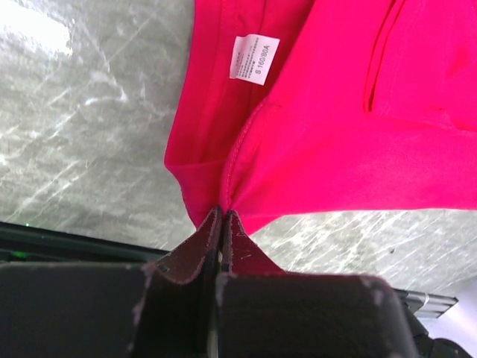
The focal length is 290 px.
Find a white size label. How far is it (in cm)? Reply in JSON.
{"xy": [254, 50], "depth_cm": 17.0}
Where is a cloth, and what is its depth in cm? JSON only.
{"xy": [360, 122], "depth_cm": 21.5}
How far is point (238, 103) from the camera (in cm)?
18.0
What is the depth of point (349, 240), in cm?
36.8
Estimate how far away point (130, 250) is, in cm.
25.3
